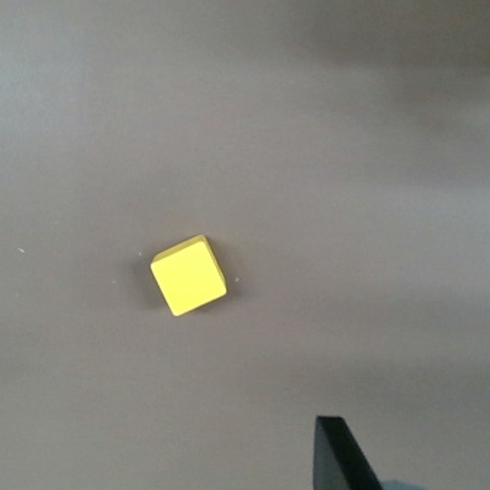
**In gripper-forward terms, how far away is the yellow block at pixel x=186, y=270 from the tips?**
Still 30.5 cm.

